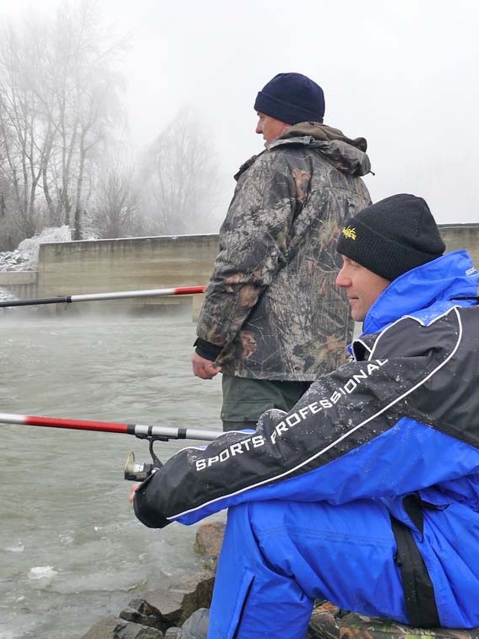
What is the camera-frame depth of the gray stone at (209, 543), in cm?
401.2
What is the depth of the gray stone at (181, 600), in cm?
318.6
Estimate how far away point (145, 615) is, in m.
3.080
